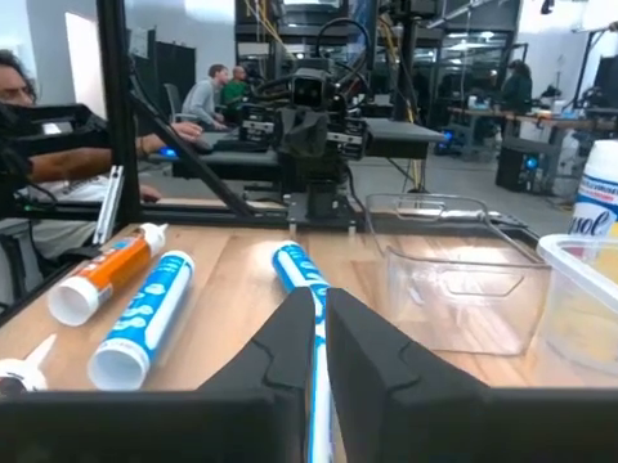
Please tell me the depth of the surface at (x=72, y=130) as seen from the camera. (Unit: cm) Depth: 74.0 cm.
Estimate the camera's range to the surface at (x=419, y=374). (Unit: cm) It's about 6.3 cm away.
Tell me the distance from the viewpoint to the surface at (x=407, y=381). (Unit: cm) It's roughly 6.1 cm from the lens.
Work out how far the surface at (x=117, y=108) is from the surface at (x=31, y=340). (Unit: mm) Somewhere around 435 mm.
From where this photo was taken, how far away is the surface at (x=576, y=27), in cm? I'd say 503.2 cm.
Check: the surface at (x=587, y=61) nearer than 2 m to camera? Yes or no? no
